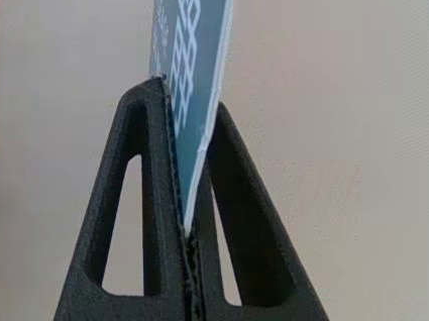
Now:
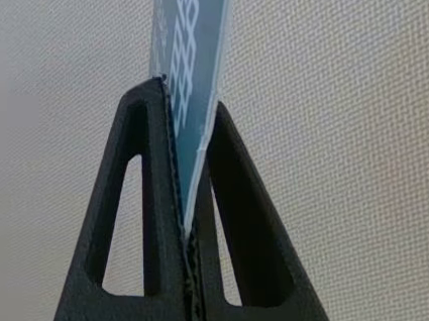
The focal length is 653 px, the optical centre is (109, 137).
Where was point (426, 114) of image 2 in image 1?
out of view
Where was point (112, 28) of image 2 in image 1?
out of view
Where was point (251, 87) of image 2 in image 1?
out of view
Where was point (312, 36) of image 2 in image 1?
out of view
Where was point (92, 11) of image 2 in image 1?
out of view
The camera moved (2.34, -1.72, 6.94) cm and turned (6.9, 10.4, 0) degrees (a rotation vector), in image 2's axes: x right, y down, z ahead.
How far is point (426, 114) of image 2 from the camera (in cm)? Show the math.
Same point in image 1: out of view, so can't triangulate
Estimated depth ≈ 17.3 cm
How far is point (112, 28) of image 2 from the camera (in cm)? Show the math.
Same point in image 1: out of view, so can't triangulate
Estimated depth ≈ 24.0 cm
